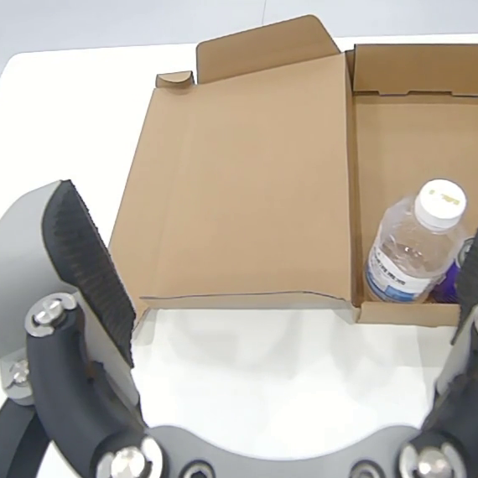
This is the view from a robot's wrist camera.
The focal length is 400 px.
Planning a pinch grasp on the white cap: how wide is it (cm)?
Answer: 3.0 cm.
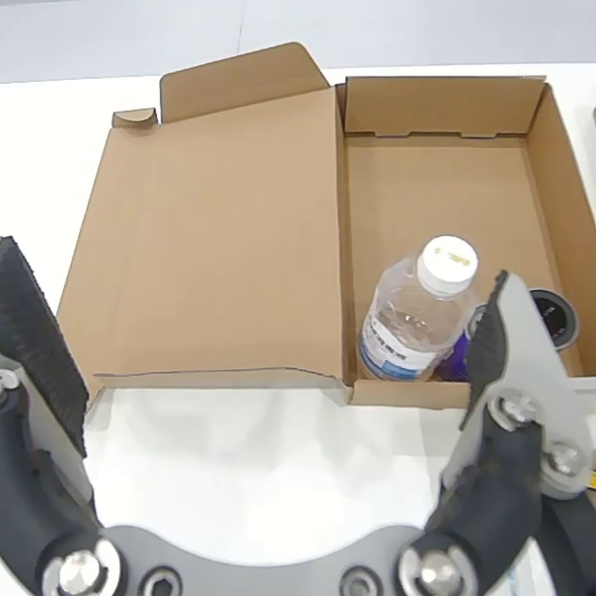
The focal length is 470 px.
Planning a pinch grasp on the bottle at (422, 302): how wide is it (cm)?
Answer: 6.0 cm.
